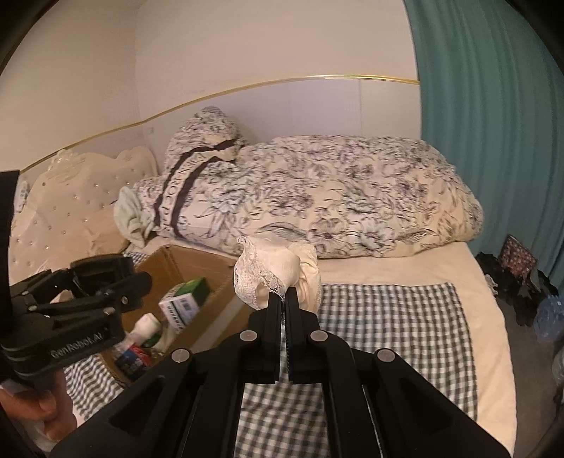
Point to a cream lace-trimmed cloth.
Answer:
[278,271]

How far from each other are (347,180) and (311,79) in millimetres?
749

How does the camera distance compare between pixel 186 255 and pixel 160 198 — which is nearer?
pixel 186 255

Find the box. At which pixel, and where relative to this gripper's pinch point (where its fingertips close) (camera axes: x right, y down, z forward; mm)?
(211, 271), offset (-141, 32, 286)

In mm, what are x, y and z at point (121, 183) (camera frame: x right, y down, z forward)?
(-1217, -405, 1296)

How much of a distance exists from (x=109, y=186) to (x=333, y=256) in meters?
1.59

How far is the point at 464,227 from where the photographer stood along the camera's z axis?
0.48m

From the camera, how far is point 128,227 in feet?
2.37

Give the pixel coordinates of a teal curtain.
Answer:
[494,123]

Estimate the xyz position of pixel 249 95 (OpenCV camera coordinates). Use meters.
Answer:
(-0.195, -0.853, 1.104)

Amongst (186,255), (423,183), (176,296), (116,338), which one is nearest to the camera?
(116,338)

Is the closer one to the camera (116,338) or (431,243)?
(116,338)

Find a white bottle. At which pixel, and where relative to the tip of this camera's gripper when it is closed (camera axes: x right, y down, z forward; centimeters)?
(148, 325), offset (-26.7, 14.1, 22.0)

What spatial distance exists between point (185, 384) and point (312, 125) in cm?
125.7

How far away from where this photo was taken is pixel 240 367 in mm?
67

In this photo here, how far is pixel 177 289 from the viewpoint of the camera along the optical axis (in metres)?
0.40

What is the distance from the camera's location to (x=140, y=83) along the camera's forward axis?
1.24 m

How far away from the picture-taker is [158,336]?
352 mm

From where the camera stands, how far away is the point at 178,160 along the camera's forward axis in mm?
689

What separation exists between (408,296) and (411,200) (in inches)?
10.86

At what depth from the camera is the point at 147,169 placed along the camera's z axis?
1.53m
